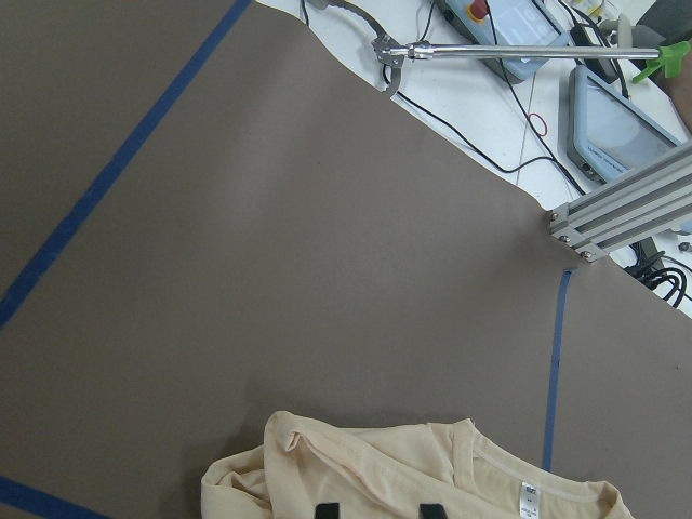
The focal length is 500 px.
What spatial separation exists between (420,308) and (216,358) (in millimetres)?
171

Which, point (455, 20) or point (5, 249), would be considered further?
point (455, 20)

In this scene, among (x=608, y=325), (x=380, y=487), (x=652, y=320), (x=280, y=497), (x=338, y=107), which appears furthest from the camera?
(x=652, y=320)

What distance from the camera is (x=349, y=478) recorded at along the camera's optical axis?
31.8 cm

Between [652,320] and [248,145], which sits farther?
[652,320]

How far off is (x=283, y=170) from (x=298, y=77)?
0.10 m

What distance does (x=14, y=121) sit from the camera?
11.98 inches

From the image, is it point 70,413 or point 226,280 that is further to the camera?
point 226,280

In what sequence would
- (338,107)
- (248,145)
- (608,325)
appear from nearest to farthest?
(248,145) → (338,107) → (608,325)

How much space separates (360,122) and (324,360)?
0.22 metres

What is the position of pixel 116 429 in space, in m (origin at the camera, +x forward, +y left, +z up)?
(0.273, 0.125, -0.091)

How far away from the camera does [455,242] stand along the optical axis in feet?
1.49

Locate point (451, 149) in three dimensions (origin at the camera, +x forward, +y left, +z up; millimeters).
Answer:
(499, -104, 112)

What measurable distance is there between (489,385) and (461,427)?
54 mm

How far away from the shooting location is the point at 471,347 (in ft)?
1.38

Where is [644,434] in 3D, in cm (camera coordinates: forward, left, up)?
(49.1, -29.2, -16.8)

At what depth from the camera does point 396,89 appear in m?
0.63

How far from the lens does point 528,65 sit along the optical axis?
0.78m

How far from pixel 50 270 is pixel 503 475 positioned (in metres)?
0.34

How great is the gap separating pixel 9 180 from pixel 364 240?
0.24 meters

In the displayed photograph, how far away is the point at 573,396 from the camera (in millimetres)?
460

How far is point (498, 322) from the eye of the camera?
0.45m

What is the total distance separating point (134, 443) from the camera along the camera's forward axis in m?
0.27
